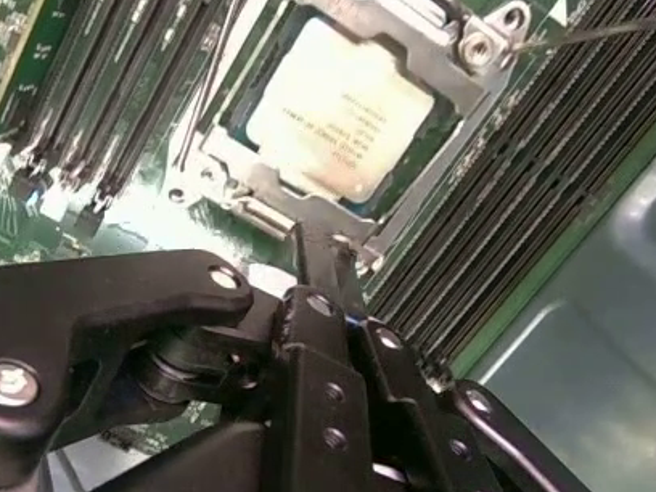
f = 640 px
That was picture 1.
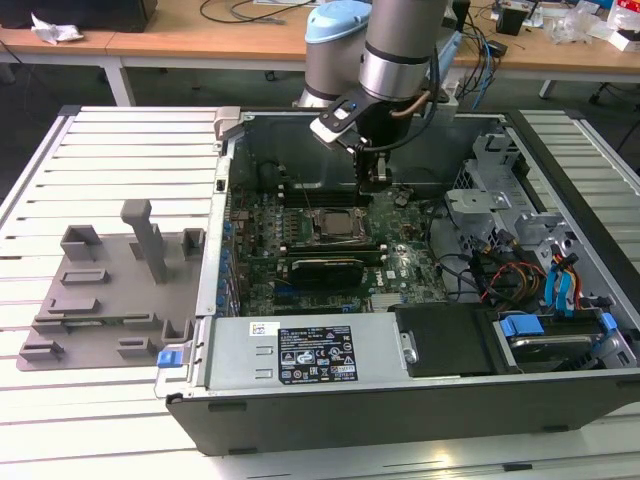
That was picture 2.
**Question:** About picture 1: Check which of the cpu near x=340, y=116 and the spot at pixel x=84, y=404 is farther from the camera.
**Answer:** The cpu near x=340, y=116 is the farther one.

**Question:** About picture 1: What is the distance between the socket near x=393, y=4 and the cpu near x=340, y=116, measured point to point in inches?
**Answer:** roughly 1.3in

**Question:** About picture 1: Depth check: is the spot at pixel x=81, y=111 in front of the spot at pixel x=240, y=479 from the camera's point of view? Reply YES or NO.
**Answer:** NO

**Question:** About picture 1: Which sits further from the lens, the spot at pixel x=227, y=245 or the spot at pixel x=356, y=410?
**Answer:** The spot at pixel x=227, y=245 is further away.

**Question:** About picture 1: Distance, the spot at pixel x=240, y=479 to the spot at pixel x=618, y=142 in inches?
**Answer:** I get 6.9in.

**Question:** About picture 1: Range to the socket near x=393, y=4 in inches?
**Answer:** Its depth is about 7.1in.

